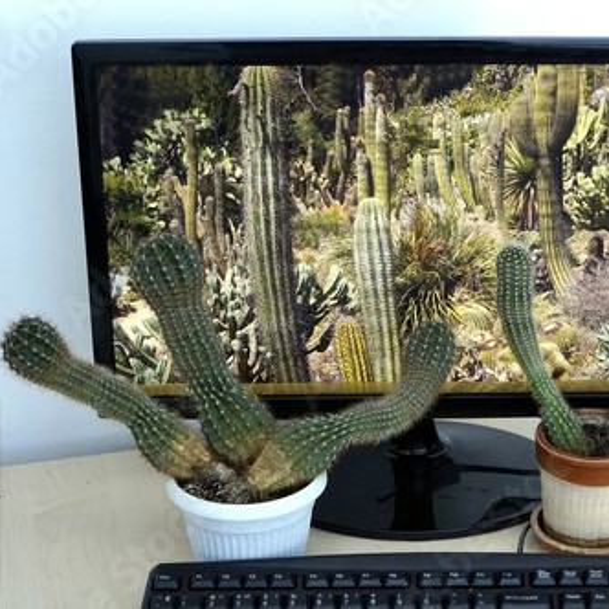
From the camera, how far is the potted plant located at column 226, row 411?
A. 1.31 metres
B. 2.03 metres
A
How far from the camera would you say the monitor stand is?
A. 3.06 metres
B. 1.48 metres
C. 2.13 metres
B
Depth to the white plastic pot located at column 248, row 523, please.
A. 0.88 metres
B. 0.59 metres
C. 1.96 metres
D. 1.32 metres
D
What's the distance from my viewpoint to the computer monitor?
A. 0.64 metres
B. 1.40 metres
B
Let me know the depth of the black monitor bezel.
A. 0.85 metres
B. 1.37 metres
B
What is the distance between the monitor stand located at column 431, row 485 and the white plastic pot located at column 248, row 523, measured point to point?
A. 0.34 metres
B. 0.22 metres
B
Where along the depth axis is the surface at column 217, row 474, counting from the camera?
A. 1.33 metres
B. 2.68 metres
A
